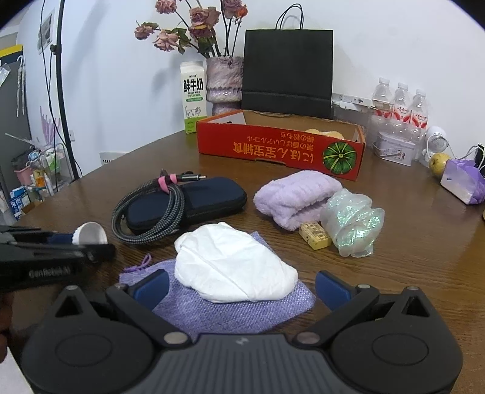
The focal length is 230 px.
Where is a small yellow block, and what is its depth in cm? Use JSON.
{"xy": [315, 236], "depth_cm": 21.1}
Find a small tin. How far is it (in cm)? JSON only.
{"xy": [394, 148], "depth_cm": 45.6}
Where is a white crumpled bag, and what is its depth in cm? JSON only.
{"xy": [233, 264], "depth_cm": 17.8}
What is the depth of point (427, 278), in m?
0.169
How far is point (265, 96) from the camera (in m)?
0.552
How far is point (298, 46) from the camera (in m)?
0.440
